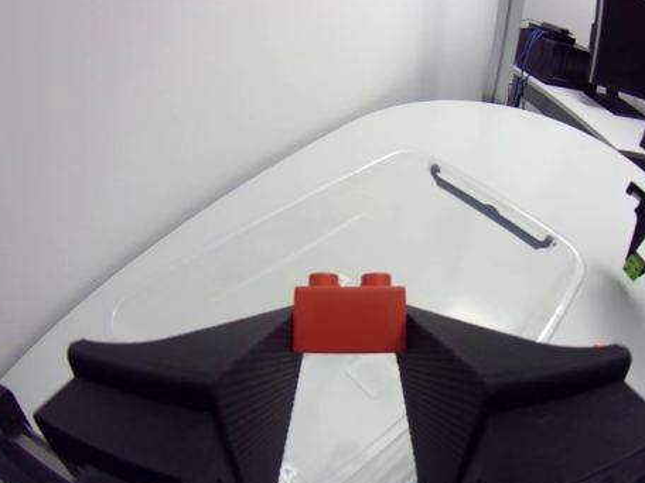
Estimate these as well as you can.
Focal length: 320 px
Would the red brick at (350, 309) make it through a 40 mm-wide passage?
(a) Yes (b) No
a
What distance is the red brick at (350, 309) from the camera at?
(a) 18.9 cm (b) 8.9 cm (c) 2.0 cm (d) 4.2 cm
b
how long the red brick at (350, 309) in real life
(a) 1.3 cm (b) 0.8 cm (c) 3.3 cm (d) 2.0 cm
c
